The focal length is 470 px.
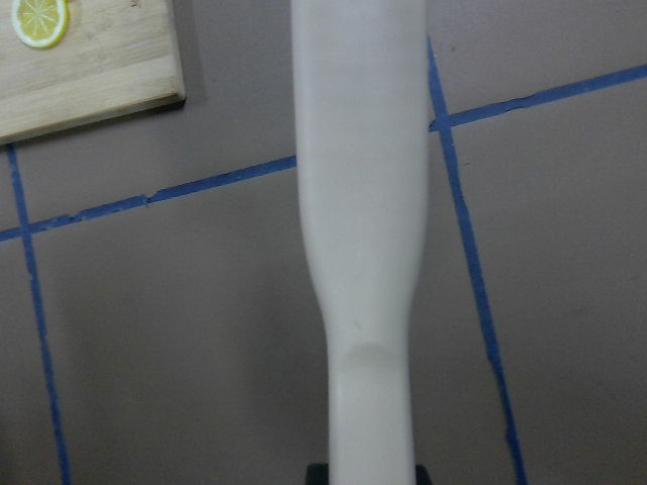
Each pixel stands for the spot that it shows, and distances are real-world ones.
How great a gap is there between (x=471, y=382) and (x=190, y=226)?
0.901ft

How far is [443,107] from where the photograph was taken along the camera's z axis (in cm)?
38.8

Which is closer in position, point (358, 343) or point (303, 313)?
point (358, 343)

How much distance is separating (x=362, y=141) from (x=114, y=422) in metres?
0.409

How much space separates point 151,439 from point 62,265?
18.1cm

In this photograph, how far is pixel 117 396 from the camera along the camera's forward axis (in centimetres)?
42.8

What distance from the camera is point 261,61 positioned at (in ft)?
1.352

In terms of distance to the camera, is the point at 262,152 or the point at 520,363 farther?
the point at 262,152

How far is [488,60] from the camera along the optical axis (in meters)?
0.382

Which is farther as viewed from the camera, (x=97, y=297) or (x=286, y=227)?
(x=97, y=297)

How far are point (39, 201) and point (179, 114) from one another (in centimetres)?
16.1

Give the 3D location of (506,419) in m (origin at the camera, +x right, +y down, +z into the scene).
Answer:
(0.146, 0.144, 0.374)

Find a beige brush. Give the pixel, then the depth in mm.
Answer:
(360, 231), 130 mm

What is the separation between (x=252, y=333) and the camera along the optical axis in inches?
16.14

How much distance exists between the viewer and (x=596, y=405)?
1.194 feet

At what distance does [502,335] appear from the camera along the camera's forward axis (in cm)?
37.6

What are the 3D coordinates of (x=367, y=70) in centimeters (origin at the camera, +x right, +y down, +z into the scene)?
(1.2, -4.8, 13.0)

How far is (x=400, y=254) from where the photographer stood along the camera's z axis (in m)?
0.132
